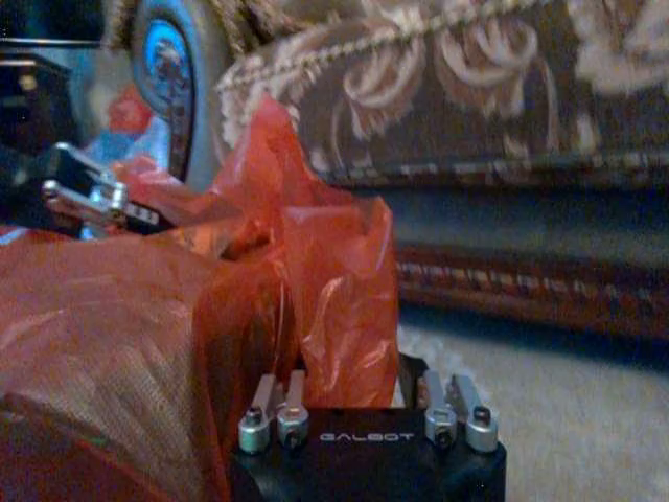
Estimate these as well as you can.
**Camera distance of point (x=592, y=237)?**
52.5 cm

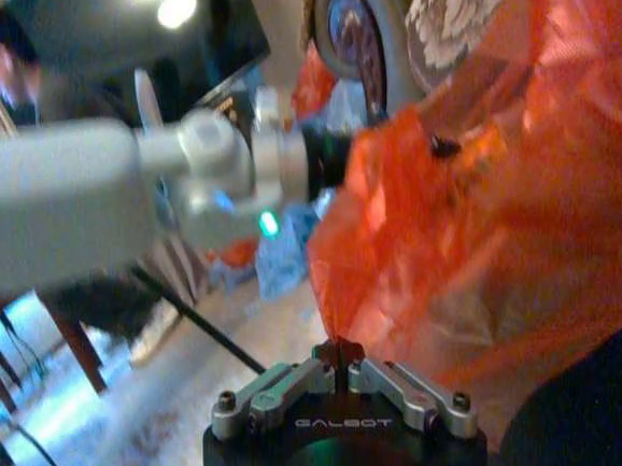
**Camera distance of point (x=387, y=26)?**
86.1 cm

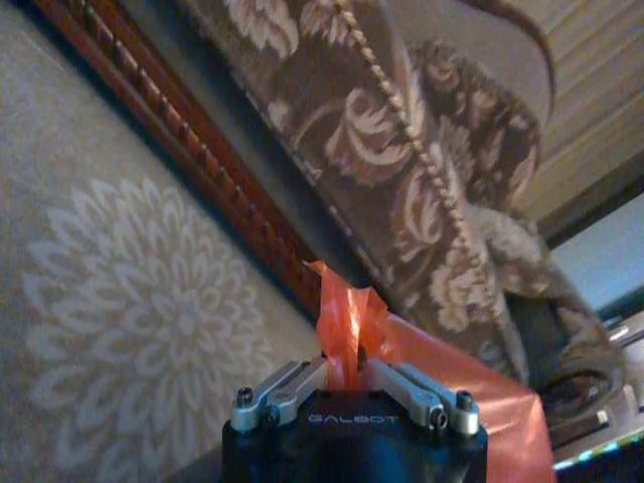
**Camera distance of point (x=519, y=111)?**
130.9 cm

